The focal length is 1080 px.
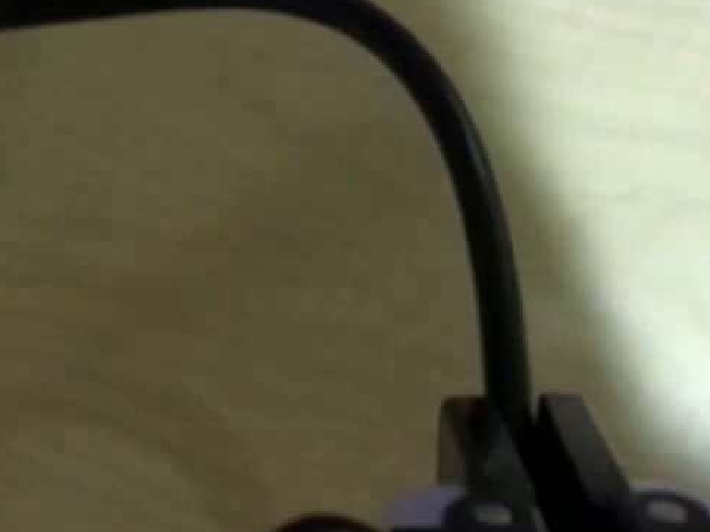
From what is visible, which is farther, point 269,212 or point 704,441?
point 269,212

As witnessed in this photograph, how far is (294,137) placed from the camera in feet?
0.860

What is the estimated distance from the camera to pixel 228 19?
11.00 inches

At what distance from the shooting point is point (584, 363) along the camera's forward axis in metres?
0.230

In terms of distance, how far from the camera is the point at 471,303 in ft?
0.783

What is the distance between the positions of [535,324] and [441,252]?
0.089 feet

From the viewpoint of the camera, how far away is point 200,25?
27.9cm

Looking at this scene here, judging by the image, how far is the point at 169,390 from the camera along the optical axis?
23.6 centimetres

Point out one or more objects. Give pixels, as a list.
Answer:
- cable (469, 172)

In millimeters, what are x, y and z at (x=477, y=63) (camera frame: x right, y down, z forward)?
(29, -48, 266)

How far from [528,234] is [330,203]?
0.151 ft

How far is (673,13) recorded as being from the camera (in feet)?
0.877

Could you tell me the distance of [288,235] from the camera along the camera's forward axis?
25.0cm

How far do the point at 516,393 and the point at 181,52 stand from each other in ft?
0.483

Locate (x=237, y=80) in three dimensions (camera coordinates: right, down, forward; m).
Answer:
(-0.029, -0.045, 0.271)

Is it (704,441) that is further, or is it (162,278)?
(162,278)

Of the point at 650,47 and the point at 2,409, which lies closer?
the point at 2,409

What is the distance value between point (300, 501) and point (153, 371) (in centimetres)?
4.5
